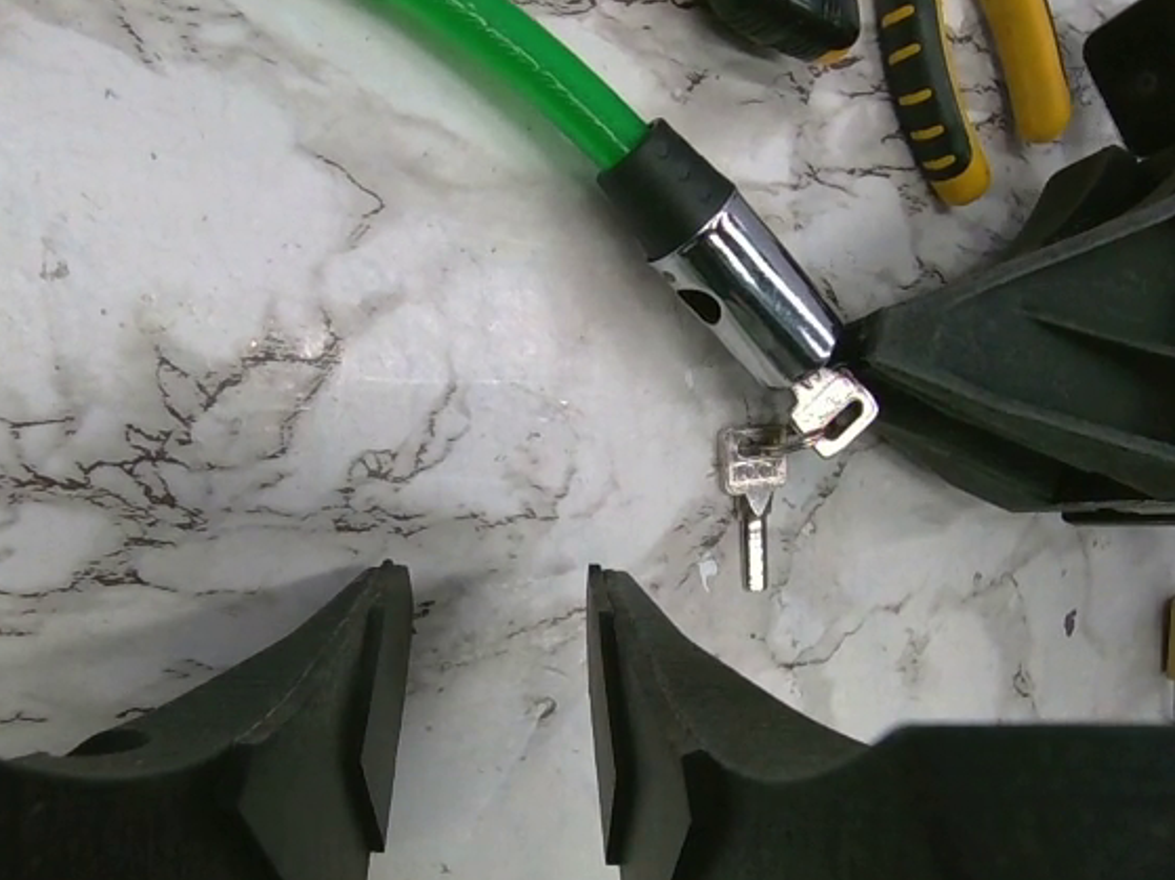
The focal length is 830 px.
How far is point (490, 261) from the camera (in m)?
0.16
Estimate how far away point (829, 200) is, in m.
0.21
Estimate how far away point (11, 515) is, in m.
0.12
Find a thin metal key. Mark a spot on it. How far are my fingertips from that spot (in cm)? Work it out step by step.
Where the fingertips would meet: pixel (497, 589), depth ≈ 14.9 cm
Thin metal key: pixel (753, 452), depth ≈ 19.8 cm
Ahead = object depth − fingertip depth = 19.8 − 14.9 = 4.9 cm
Right of the fingertips ≈ 5.9 cm
Down from the fingertips ≈ -2.7 cm
Straight-line distance = √(ahead² + right² + down²) = √(4.9² + 5.9² + (-2.7)²) = 8.1 cm
